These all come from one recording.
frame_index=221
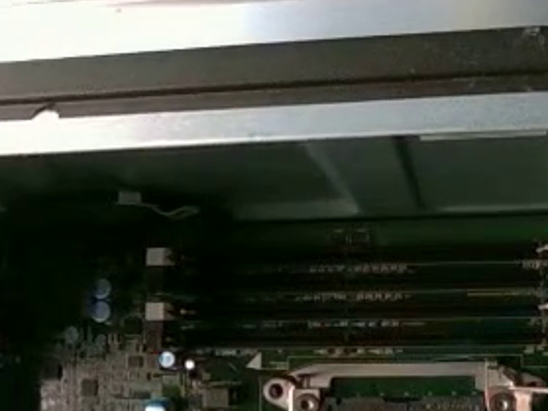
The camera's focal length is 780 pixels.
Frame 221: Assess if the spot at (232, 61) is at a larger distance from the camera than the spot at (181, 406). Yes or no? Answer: No
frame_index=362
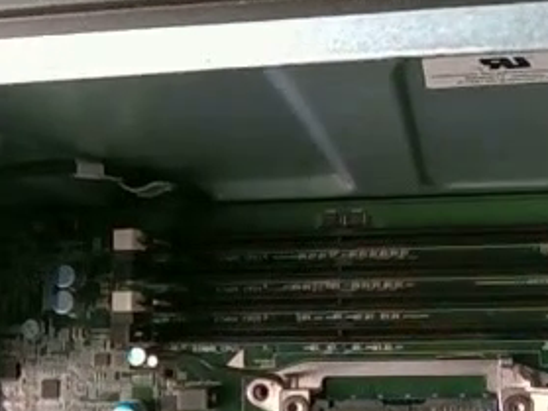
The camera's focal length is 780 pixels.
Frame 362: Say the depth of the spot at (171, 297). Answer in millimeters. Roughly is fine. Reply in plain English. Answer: The distance from the camera to the spot at (171, 297) comes out to 262 millimeters.
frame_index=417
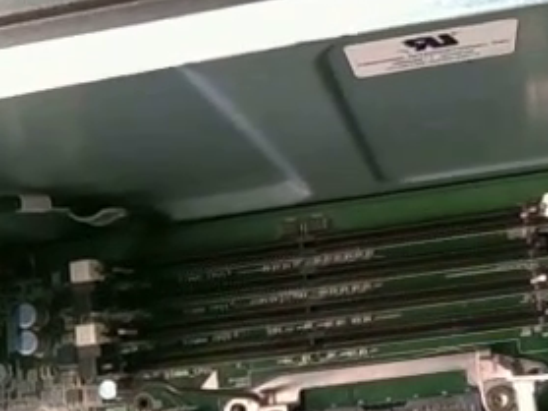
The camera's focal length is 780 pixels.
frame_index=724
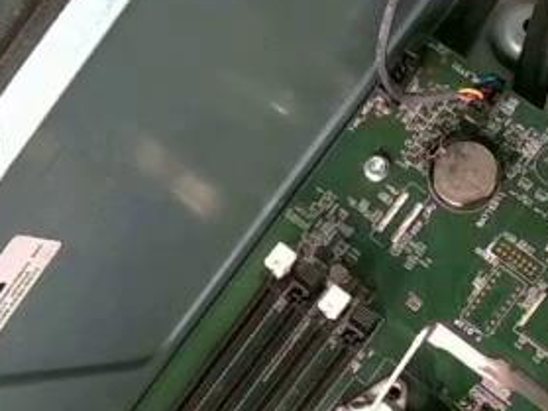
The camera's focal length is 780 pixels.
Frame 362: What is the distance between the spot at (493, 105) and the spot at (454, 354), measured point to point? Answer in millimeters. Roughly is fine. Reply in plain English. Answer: Going straight from the spot at (493, 105) to the spot at (454, 354) covers 103 millimeters.
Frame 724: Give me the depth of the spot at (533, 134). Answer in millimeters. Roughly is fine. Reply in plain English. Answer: The range from the camera to the spot at (533, 134) is 234 millimeters.
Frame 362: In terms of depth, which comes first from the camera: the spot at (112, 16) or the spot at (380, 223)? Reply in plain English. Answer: Of the spot at (380, 223) and the spot at (112, 16), the one nearer the lens is the spot at (112, 16).
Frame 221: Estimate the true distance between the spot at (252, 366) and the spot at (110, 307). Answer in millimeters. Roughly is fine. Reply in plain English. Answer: From the spot at (252, 366) to the spot at (110, 307) it is 60 millimeters.
